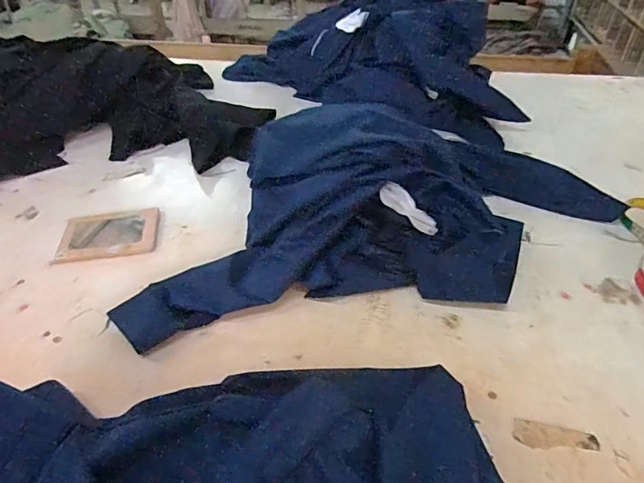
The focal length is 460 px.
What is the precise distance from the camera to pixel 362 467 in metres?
0.339

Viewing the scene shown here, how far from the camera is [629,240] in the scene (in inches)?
24.16

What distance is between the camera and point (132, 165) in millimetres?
776

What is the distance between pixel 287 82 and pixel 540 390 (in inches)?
32.55

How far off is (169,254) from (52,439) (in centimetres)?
28.2

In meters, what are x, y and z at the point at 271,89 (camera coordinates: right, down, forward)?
(-0.112, -0.335, 1.007)

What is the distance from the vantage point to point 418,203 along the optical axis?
0.525 metres

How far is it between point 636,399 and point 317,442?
29.0 cm

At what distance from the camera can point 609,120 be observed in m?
0.849

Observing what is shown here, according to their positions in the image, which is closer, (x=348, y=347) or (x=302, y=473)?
(x=302, y=473)

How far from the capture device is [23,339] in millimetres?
476

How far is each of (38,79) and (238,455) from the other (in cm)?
79.0

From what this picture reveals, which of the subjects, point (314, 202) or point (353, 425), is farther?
point (314, 202)

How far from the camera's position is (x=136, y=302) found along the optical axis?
0.487 meters

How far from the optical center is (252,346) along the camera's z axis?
0.468 metres

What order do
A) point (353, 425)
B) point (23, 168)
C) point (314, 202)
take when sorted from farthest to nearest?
point (23, 168), point (314, 202), point (353, 425)

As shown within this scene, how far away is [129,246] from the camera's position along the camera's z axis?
58.6 centimetres

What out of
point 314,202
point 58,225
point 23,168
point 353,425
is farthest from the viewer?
point 23,168

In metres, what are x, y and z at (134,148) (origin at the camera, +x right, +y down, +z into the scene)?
(-0.348, -0.173, 0.832)

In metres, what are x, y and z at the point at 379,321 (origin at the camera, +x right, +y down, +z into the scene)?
(0.061, 0.086, 0.500)

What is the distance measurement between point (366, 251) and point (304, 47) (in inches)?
24.82

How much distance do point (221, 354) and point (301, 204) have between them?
19.0 cm

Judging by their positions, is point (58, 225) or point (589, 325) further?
point (58, 225)
